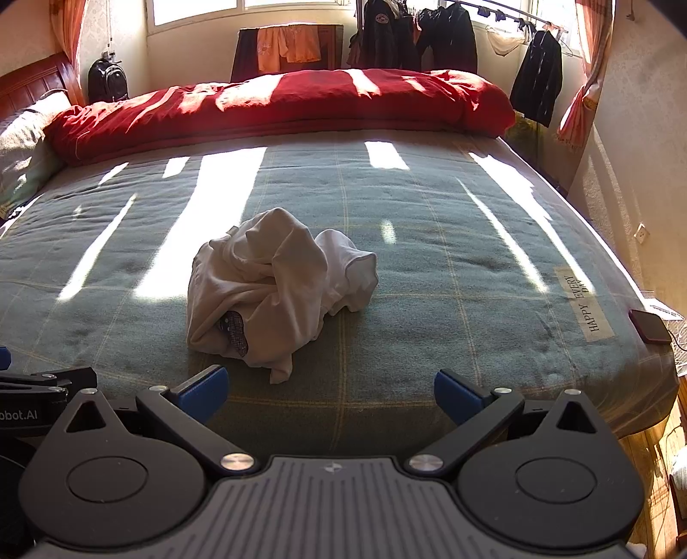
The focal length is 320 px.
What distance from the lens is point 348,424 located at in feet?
1.024

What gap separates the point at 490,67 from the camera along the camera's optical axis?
186.0cm

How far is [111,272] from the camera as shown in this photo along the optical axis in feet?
1.456

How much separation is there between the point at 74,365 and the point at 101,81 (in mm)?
1863

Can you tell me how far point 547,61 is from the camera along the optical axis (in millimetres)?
1300

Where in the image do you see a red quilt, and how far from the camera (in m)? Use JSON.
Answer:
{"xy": [279, 108], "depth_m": 0.831}

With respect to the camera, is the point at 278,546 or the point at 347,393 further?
the point at 347,393

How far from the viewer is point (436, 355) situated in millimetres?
359

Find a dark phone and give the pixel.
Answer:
[651, 327]

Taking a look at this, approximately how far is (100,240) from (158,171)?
0.310m

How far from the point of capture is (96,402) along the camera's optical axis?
0.068 m

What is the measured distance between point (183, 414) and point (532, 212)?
2.476 ft

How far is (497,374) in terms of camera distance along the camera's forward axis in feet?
1.119

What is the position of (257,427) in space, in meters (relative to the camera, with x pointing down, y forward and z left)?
(0.135, 0.303, 0.077)

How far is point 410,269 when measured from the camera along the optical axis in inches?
17.71

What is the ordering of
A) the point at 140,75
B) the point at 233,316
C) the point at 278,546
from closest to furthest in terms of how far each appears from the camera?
1. the point at 278,546
2. the point at 233,316
3. the point at 140,75

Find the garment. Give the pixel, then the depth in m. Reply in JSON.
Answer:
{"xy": [275, 288], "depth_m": 0.325}

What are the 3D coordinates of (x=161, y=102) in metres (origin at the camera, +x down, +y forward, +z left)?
(-0.733, 0.916, 0.649)

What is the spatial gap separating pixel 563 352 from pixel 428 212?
341 millimetres

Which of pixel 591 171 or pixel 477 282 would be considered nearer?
pixel 477 282
